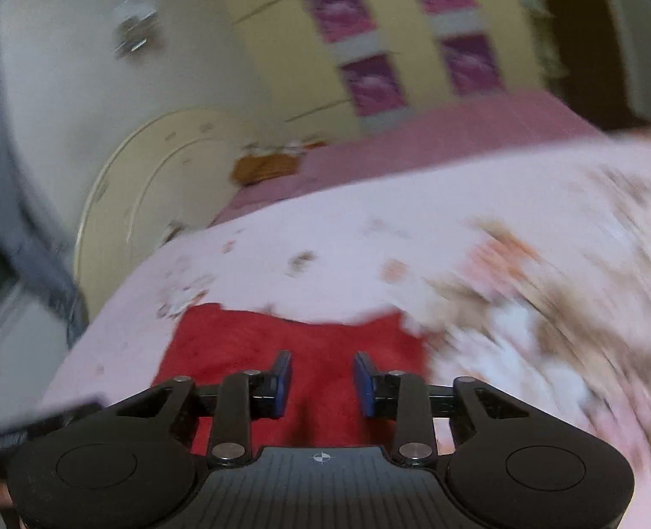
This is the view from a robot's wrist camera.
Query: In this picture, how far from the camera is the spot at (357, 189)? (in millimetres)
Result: Maybe 513 mm.
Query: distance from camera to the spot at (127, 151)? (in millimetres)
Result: About 1032 mm from the camera.
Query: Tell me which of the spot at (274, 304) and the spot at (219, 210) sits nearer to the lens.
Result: Pretty sure it's the spot at (274, 304).
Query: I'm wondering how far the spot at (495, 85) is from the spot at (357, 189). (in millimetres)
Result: About 1982 mm.
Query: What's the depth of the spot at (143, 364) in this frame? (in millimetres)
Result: It's about 370 mm away.
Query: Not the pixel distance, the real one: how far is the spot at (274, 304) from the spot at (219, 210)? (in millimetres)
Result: My estimate is 1268 mm.
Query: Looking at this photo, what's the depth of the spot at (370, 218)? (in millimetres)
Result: Approximately 428 mm.
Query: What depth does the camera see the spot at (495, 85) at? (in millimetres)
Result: Its depth is about 1720 mm.
